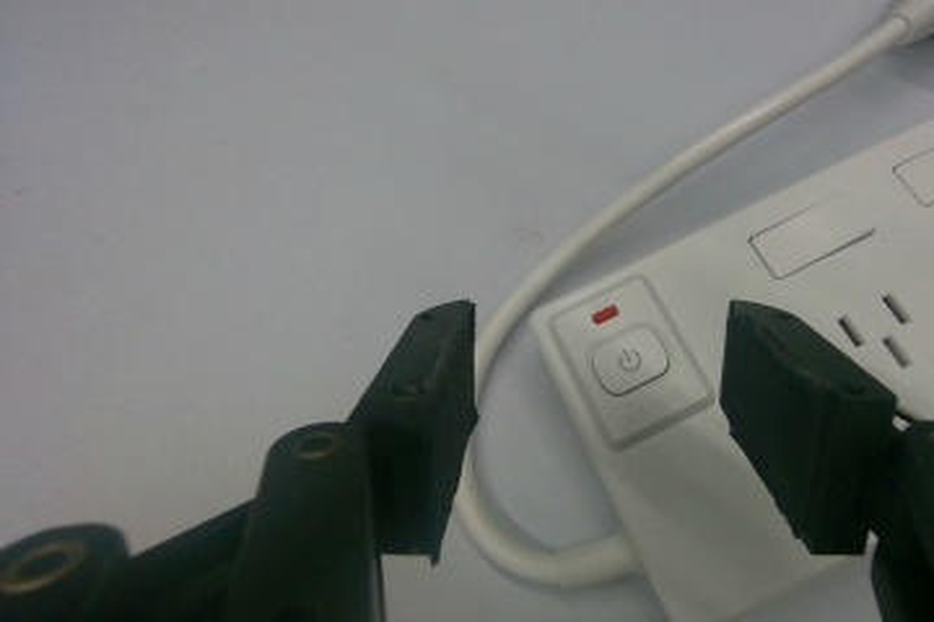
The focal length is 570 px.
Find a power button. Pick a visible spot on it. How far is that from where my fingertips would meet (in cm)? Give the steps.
Where the fingertips would meet: pixel (593, 343), depth ≈ 11.2 cm
Power button: pixel (631, 356), depth ≈ 14.0 cm
Ahead = object depth − fingertip depth = 14.0 − 11.2 = 2.8 cm
Right of the fingertips ≈ 1.2 cm
Down from the fingertips ≈ 0.5 cm
Distance = √(ahead² + right² + down²) = √(2.8² + 1.2² + 0.5²) = 3.1 cm
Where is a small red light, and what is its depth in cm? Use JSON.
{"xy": [608, 312], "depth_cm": 14.5}
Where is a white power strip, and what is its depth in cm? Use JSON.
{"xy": [927, 250], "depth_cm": 14.1}
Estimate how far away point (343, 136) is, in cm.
21.0
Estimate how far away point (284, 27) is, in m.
0.234
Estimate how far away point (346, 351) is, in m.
0.181
